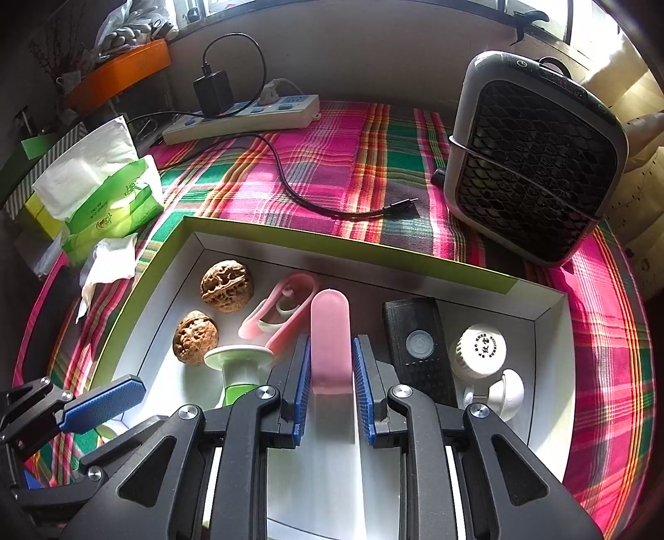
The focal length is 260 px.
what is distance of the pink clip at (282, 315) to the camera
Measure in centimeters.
12.6 centimetres

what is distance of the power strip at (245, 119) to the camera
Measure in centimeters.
27.5 centimetres

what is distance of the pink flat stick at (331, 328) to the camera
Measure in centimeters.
11.1 centimetres

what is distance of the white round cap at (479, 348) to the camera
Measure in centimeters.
10.4 centimetres

